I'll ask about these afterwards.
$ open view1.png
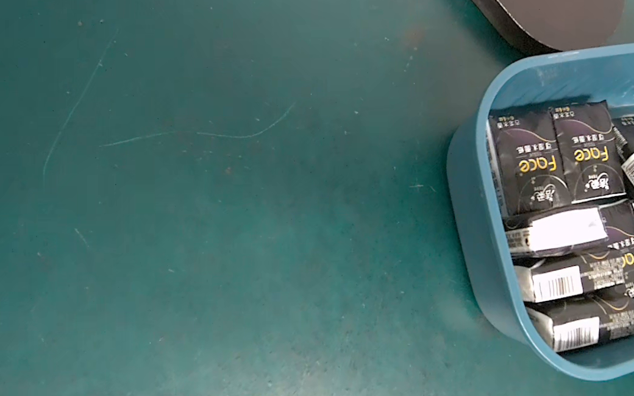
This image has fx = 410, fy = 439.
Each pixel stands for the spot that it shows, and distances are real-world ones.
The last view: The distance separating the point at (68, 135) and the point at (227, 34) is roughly 101 mm.
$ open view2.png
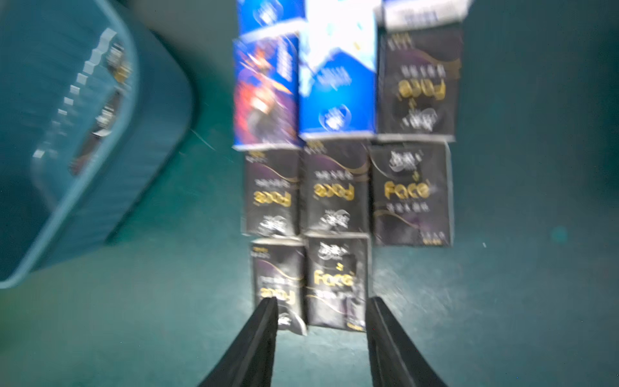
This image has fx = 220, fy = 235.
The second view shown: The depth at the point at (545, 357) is 142 mm.
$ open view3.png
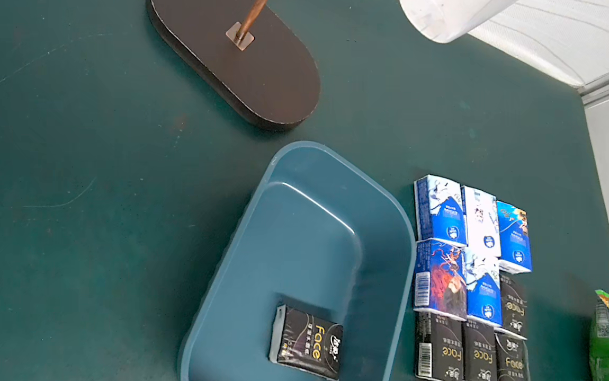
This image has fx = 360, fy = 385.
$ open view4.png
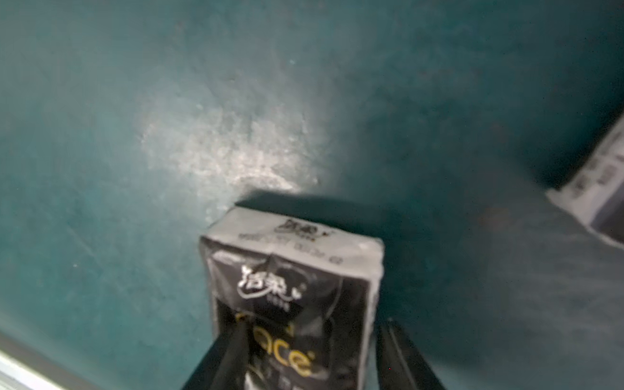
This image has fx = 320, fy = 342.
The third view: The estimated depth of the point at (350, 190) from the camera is 375 mm.
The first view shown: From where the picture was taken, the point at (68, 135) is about 238 mm away.
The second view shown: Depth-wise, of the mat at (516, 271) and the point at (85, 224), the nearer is the mat at (516, 271).
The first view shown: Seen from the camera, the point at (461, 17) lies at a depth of 278 mm.
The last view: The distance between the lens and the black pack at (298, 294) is 84 mm.
